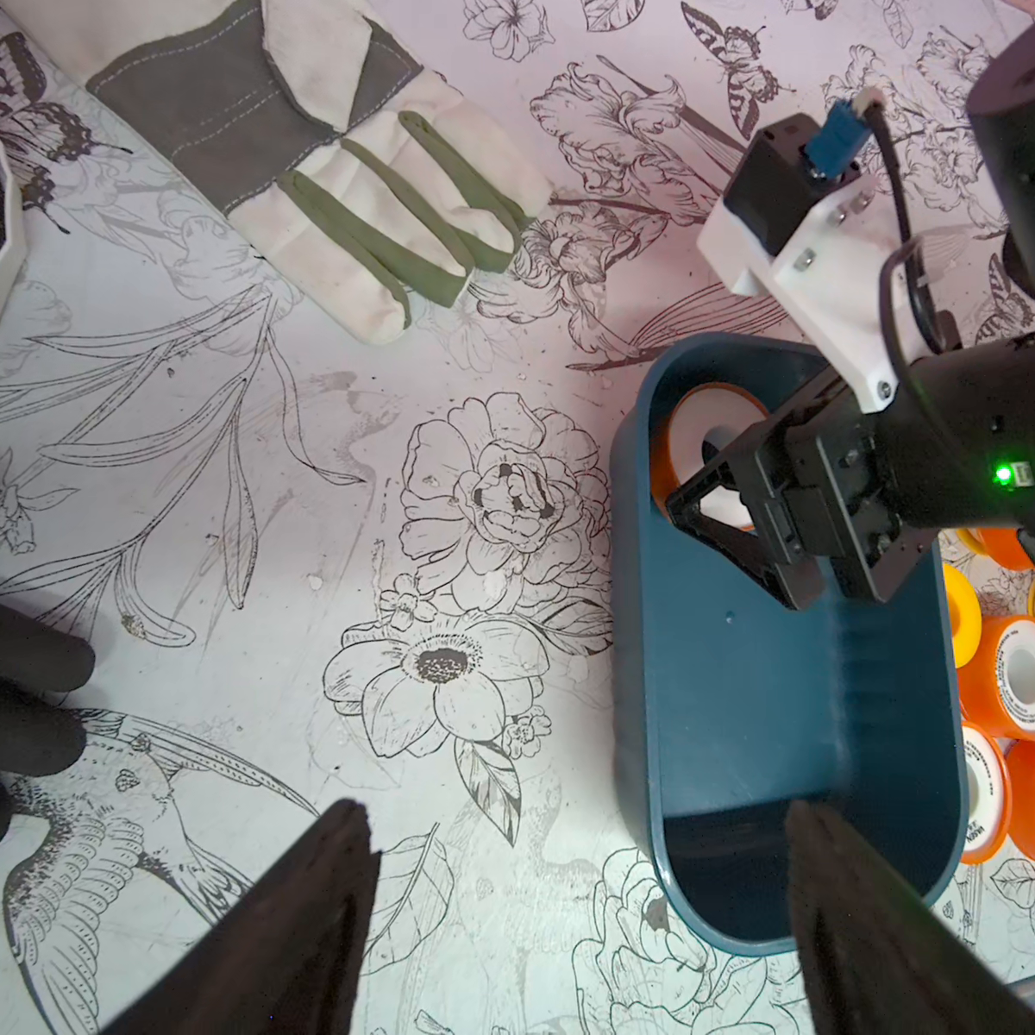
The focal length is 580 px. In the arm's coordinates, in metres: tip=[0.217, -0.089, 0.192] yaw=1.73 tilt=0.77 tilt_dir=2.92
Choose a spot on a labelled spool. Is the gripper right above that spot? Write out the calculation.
Labelled spool: pixel (718, 407)
Going straight down, the gripper lands at: (447, 720)
Error right in the image ≈ 0.125 m
Error up in the image ≈ 0.144 m
Image right, in the arm's axes = (cos(yaw), sin(yaw)) = (cos(1.73), sin(1.73)) = (-0.159, 0.987)
Image up, in the arm's axes = (-sin(yaw), cos(yaw)) = (-0.987, -0.159)
Move = error right · image right + error up · image up = 0.125 · (-0.159, 0.987) + 0.144 · (-0.987, -0.159) = (-0.162, 0.100) m
Goal = tip + move = (0.217, -0.089) + (-0.162, 0.100) = (0.055, 0.011) m
Distance to move = √((-0.162)² + 0.100²) = 0.190 m
Lined up (within 0.02 m)? 0.190 ≥ 0.02, so no
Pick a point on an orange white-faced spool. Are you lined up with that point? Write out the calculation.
Orange white-faced spool: pixel (983, 760)
Going straight down, the gripper lands at: (447, 720)
Error right in the image ≈ 0.304 m
Error up in the image ≈ -0.030 m
Image right, in the arm's axes = (cos(yaw), sin(yaw)) = (cos(1.73), sin(1.73)) = (-0.159, 0.987)
Image up, in the arm's axes = (-sin(yaw), cos(yaw)) = (-0.987, -0.159)
Move = error right · image right + error up · image up = 0.304 · (-0.159, 0.987) + (-0.030) · (-0.987, -0.159) = (-0.019, 0.305) m
Goal = tip + move = (0.217, -0.089) + (-0.019, 0.305) = (0.198, 0.216) m
Distance to move = √((-0.019)² + 0.305²) = 0.306 m
Lined up (within 0.02 m)? 0.306 ≥ 0.02, so no
